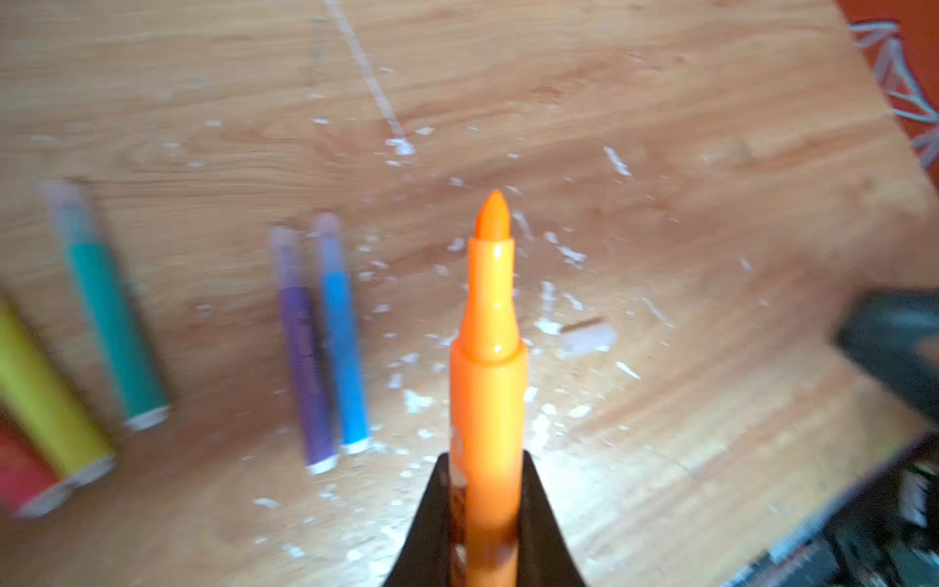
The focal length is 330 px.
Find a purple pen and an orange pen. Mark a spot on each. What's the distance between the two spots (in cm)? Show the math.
Purple pen: pixel (295, 294), depth ≈ 19.4 cm
Orange pen: pixel (487, 351), depth ≈ 5.8 cm
Difference in the image plane ≈ 11.0 cm
Depth difference = 19.4 - 5.8 = 13.6 cm
Distance = √(difference in the image plane² + depth difference²) = √(11.0² + 13.6²) = 17.5 cm
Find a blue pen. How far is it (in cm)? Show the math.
Location: (337, 290)
Opposite edges: (326, 213), (356, 452)
Apparent size = √((356 - 326)² + (452 - 213)²) = 241 px
True size ≈ 13.7 cm
Distance = focal length × true size / apparent size = 330 × 13.7 / 241 = 18.8 cm
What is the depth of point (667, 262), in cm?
26.8
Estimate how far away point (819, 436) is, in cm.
26.8
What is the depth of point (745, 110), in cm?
32.2
